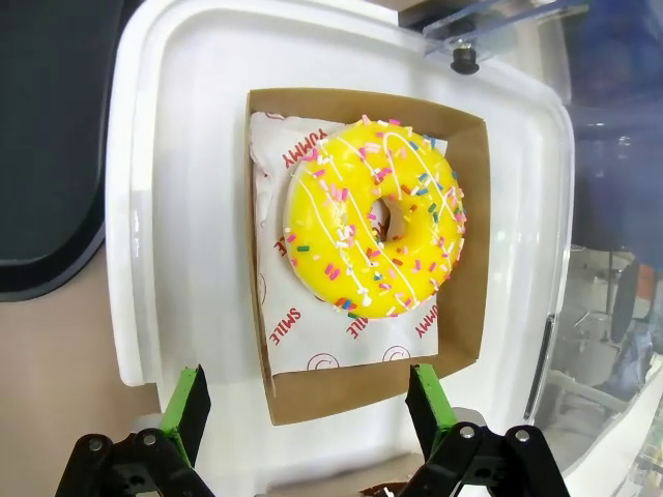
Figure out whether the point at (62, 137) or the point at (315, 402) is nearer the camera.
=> point at (62, 137)
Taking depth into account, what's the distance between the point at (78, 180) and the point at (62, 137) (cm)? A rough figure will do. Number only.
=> 2
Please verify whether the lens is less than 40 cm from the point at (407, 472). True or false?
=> true
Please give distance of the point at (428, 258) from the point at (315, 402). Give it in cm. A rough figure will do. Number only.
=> 9
